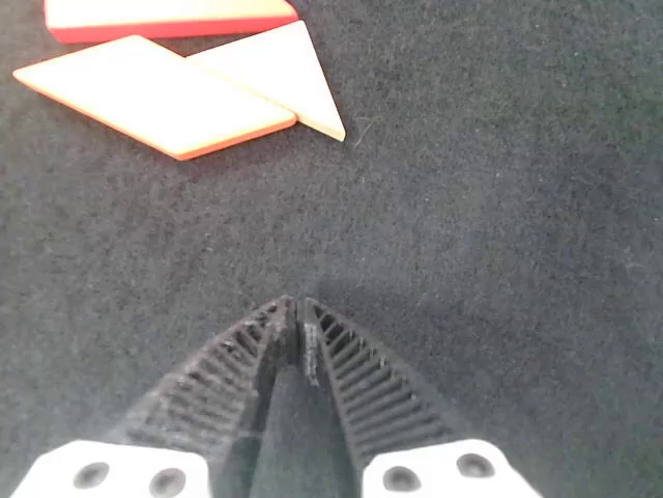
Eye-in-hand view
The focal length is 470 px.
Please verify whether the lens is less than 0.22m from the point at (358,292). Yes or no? yes
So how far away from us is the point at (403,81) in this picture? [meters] 0.138m
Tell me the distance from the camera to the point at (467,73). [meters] 0.140m
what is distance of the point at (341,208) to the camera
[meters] 0.135m
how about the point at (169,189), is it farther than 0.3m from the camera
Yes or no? no
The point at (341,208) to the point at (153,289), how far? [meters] 0.057m
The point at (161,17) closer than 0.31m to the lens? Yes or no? yes
